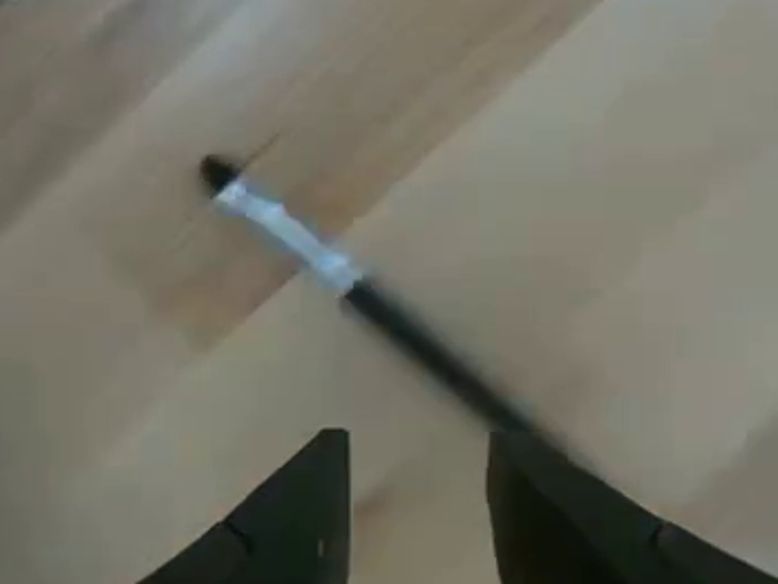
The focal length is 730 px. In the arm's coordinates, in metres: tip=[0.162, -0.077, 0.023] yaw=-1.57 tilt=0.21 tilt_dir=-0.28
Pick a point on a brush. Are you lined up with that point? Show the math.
Brush: at (354, 289)
Where the gripper would land: (396, 405)
Error right in the picture ≈ -0.008 m
Error up in the picture ≈ 0.024 m
Picture right, in the arm's axes = (cos(yaw), sin(yaw)) = (cos(-1.57), sin(-1.57)) = (0.001, -1.000)
Picture up, in the arm's axes = (-sin(yaw), cos(yaw)) = (1.000, 0.001)
Move = error right · picture right + error up · picture up = -0.008 · (0.001, -1.000) + 0.024 · (1.000, 0.001) = (0.024, 0.008) m
New position = tip + move = (0.162, -0.077) + (0.024, 0.008) = (0.186, -0.069) m
Length of the move = √(0.024² + 0.008²) = 0.025 m
Lined up (within 0.02 m)? 0.025 ≥ 0.02, so no
